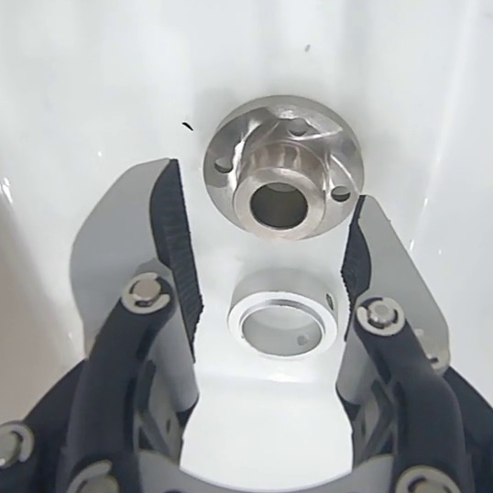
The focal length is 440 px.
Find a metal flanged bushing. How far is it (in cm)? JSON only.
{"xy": [284, 170], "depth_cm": 13.5}
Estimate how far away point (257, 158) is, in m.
0.139
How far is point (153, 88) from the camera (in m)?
0.150
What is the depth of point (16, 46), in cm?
14.7
